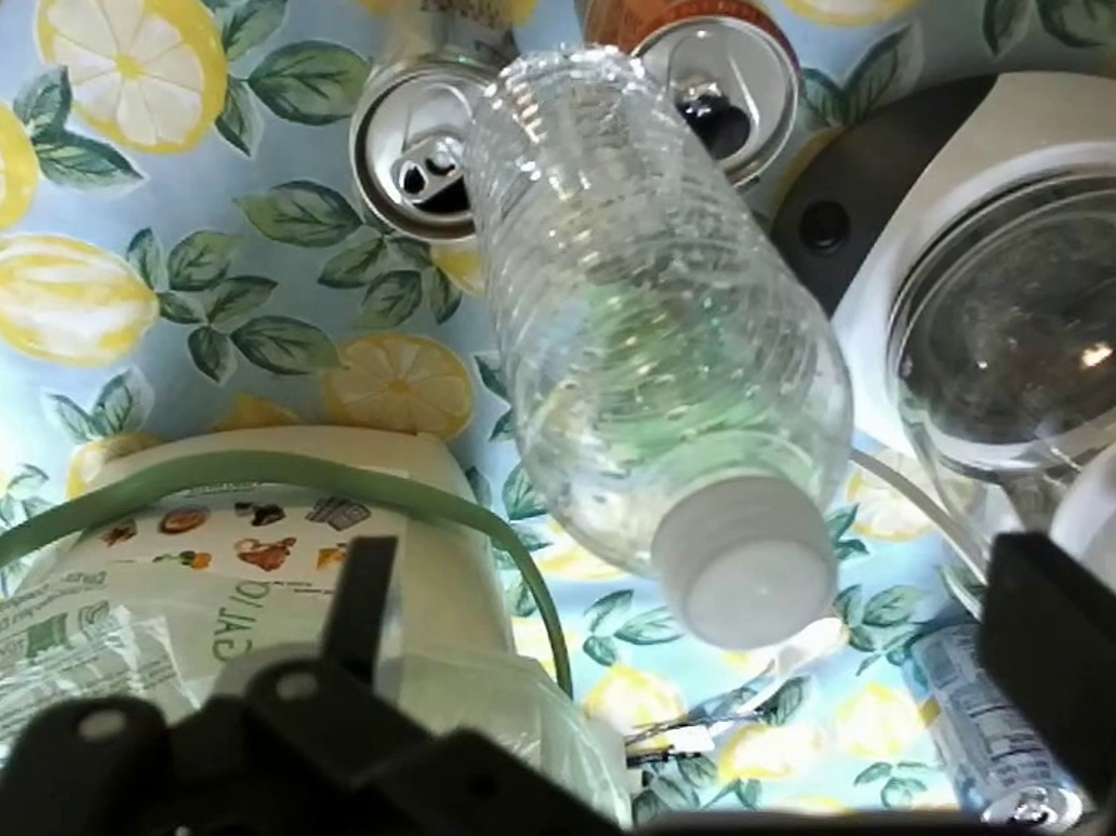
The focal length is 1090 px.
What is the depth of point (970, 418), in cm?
46.1
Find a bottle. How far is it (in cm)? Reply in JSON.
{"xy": [649, 301], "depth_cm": 19.9}
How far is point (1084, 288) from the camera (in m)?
0.410
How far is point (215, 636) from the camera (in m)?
0.375
